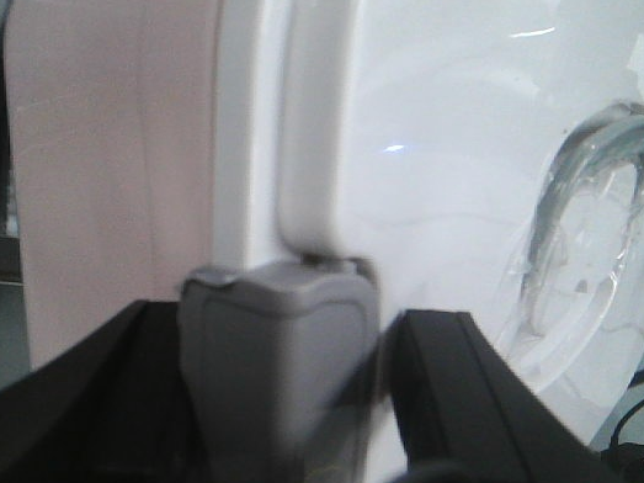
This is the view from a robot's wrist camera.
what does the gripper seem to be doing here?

pressing or gripping a white edge

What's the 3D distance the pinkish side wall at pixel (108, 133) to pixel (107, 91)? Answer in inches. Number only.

0.3

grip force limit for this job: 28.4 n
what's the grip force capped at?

it's capped at 28.4 n.

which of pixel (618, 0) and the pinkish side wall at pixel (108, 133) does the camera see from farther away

pixel (618, 0)

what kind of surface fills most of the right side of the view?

a glossy white surface

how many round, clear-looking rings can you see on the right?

there's one.

